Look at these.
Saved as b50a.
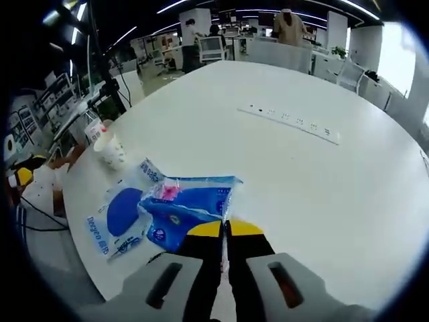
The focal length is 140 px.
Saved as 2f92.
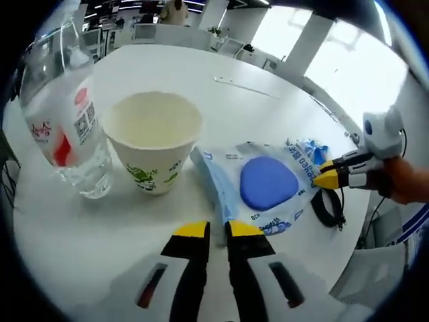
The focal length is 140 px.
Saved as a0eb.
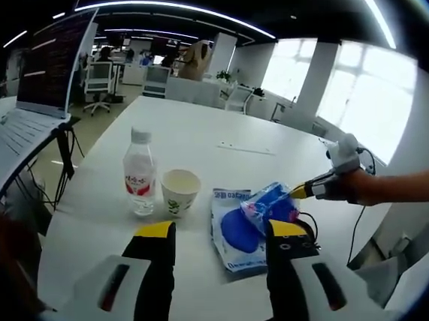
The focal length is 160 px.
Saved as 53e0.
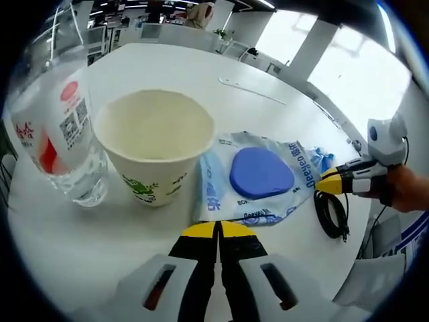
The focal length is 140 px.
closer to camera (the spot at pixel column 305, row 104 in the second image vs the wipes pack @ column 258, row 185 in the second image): The wipes pack @ column 258, row 185 in the second image.
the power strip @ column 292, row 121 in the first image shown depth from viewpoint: 33 centimetres.
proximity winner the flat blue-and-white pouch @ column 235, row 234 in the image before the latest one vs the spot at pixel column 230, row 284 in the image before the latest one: The spot at pixel column 230, row 284 in the image before the latest one.
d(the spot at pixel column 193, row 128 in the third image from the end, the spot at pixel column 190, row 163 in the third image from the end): 8 centimetres.
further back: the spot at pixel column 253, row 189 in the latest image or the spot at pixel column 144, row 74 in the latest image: The spot at pixel column 144, row 74 in the latest image.
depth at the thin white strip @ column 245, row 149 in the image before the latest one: 67 centimetres.
